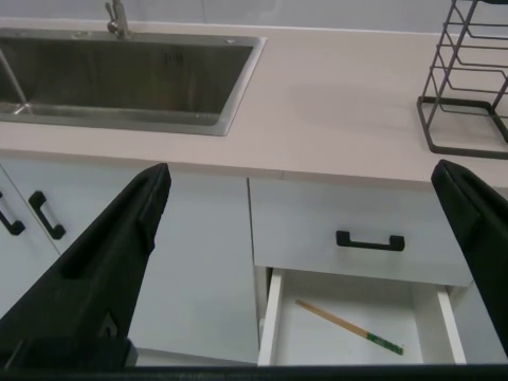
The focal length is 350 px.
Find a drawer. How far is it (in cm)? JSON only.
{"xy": [401, 310], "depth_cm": 73.8}
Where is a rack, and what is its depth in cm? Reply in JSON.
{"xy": [497, 101], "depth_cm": 53.1}
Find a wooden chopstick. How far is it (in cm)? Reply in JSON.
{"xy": [309, 307], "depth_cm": 73.9}
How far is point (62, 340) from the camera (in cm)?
6.5
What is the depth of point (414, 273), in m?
0.584
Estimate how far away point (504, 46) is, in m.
0.837
